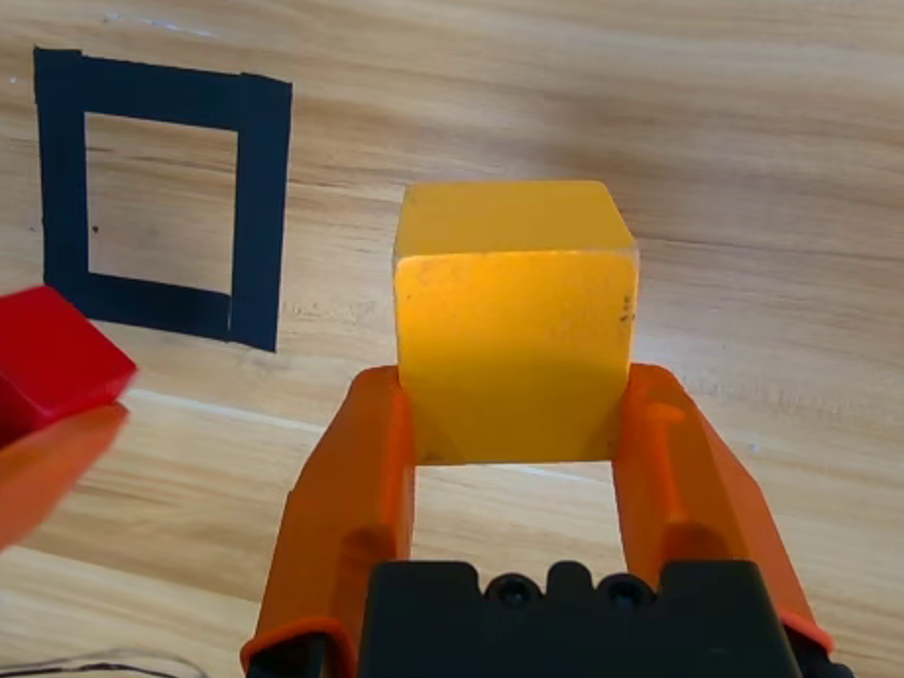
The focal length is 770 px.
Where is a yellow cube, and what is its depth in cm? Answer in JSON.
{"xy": [513, 274], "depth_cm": 12.5}
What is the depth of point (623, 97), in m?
0.26
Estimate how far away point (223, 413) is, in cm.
31.8
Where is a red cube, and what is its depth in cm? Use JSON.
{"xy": [12, 364], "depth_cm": 20.5}
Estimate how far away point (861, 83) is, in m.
0.24
